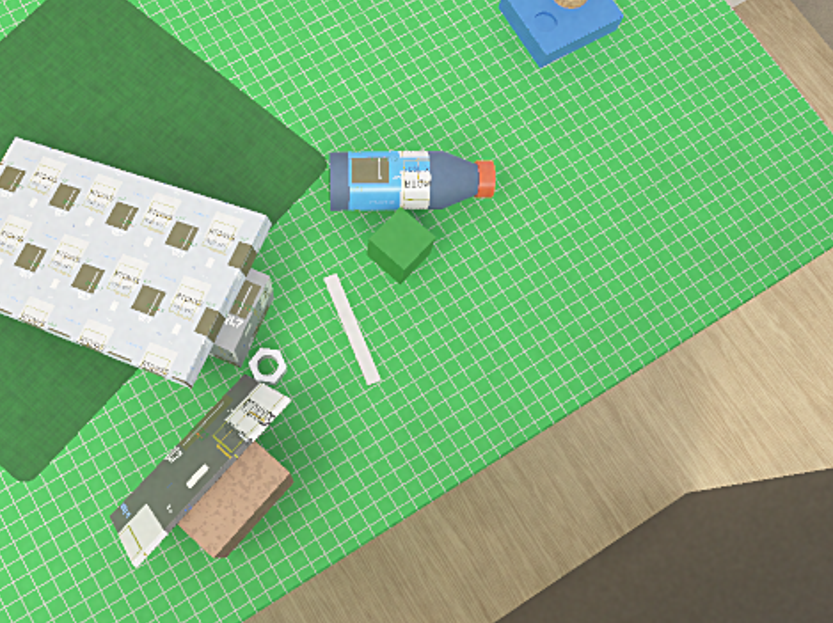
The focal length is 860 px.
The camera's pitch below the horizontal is 73 deg.
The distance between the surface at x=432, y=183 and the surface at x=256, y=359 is 19.5 cm.
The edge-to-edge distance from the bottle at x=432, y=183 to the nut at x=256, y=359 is 12.2 cm.
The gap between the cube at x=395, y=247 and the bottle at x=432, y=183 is 0.5 cm.
